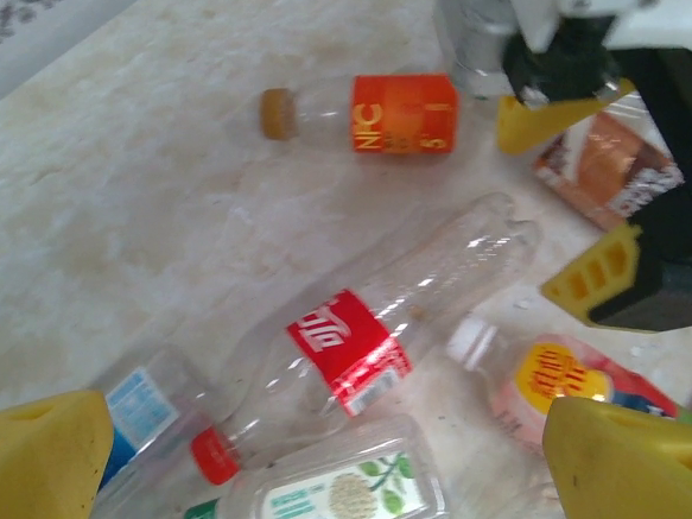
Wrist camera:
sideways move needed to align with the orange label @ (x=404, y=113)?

Looks like 5.4cm to the right.

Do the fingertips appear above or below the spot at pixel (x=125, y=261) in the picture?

The fingertips appear below the spot at pixel (x=125, y=261) in the picture.

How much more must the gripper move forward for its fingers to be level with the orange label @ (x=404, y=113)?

26.9cm.

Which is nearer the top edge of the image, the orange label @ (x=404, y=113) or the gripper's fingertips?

The orange label @ (x=404, y=113) is closer to the top edge than the gripper's fingertips.

